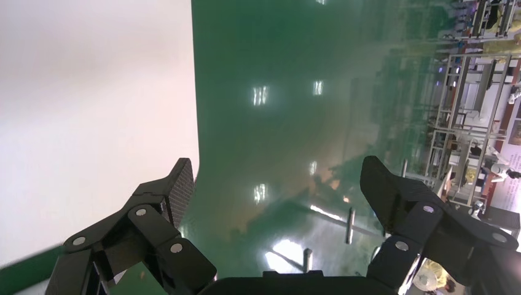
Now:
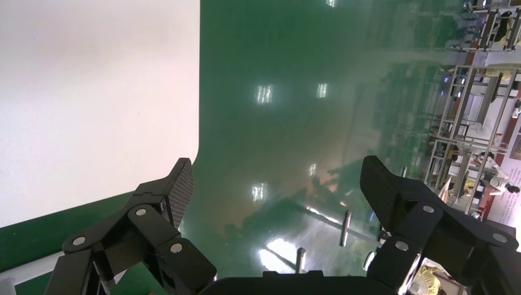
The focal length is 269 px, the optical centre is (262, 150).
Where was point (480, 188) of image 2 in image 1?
[482, 176]
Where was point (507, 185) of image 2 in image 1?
[508, 171]
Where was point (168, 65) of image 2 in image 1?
[160, 72]
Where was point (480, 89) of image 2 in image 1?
[475, 77]
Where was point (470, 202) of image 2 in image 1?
[472, 190]
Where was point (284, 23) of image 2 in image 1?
[275, 22]
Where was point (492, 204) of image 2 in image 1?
[494, 191]
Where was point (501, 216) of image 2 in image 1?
[504, 202]
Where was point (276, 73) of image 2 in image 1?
[271, 73]
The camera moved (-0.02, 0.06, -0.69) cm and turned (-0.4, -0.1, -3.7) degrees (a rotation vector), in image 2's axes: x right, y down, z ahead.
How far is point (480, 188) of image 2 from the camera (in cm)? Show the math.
In image 1: (482, 176)
Lens distortion: small
Corrected for the turn = (482, 176) rotated by (0.4, 0.1, 3.7) degrees = (481, 188)
Disparity in x = 481 - 480 = 1 px, too small to triangulate
Depth ≈ 455.3 cm
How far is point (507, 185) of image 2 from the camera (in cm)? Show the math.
In image 1: (508, 171)
Lens distortion: small
Corrected for the turn = (508, 171) rotated by (0.4, 0.1, 3.7) degrees = (507, 185)
Disparity in x = 507 - 507 = 0 px, too small to triangulate
Depth ≈ 439.3 cm
